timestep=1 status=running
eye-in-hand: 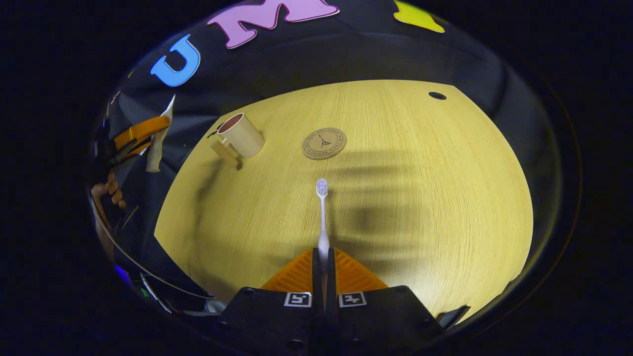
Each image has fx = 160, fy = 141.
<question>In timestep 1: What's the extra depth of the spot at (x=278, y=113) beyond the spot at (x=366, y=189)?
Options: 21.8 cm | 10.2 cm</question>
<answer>21.8 cm</answer>
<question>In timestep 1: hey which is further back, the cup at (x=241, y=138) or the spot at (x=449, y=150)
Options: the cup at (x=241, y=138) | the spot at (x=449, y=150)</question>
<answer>the cup at (x=241, y=138)</answer>
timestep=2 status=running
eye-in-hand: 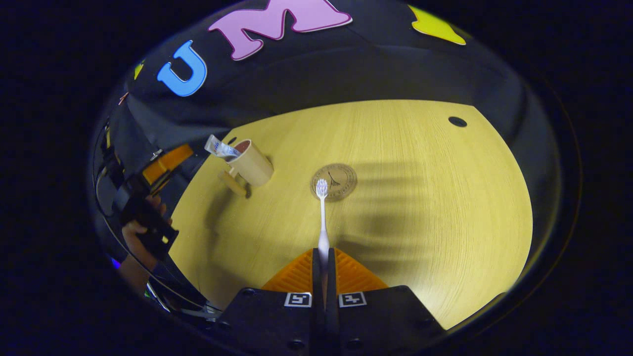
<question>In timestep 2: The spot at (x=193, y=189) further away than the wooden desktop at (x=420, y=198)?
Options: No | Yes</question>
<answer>Yes</answer>
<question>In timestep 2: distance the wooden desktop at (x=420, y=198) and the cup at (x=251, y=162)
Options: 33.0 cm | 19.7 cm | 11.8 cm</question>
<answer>33.0 cm</answer>
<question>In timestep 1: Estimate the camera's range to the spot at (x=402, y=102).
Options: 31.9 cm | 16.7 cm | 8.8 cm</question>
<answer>31.9 cm</answer>
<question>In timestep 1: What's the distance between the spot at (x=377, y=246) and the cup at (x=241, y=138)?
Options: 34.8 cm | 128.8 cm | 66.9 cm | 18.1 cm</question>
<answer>34.8 cm</answer>
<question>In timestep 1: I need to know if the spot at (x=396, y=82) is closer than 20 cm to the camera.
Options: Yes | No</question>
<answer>No</answer>
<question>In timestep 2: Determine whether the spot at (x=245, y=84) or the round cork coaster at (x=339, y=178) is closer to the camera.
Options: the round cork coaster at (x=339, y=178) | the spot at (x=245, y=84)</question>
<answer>the round cork coaster at (x=339, y=178)</answer>
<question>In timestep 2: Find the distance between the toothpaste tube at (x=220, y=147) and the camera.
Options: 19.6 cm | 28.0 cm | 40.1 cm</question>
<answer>28.0 cm</answer>
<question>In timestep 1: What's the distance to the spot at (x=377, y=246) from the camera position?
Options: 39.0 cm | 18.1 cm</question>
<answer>18.1 cm</answer>
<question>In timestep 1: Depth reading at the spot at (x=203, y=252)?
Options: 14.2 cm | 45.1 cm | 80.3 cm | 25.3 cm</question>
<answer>25.3 cm</answer>
